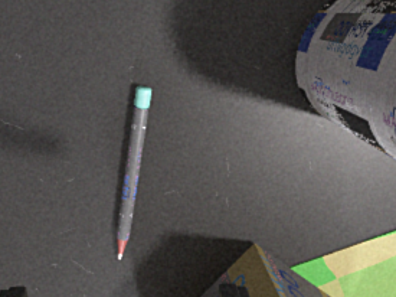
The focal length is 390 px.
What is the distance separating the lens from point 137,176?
0.754 ft

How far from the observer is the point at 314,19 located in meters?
0.213

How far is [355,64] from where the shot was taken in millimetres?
164

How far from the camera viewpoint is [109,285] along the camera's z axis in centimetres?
26.1

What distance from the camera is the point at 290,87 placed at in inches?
9.14

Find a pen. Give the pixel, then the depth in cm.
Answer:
(133,164), 22.5 cm

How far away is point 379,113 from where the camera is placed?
0.494 ft
